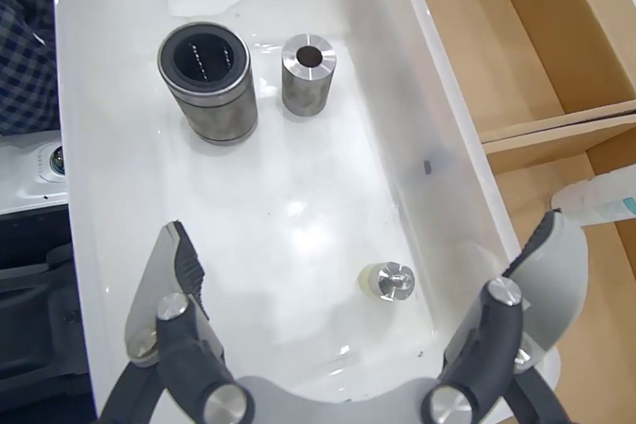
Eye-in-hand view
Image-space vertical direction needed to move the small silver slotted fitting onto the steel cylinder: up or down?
up
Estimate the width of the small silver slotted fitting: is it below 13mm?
no
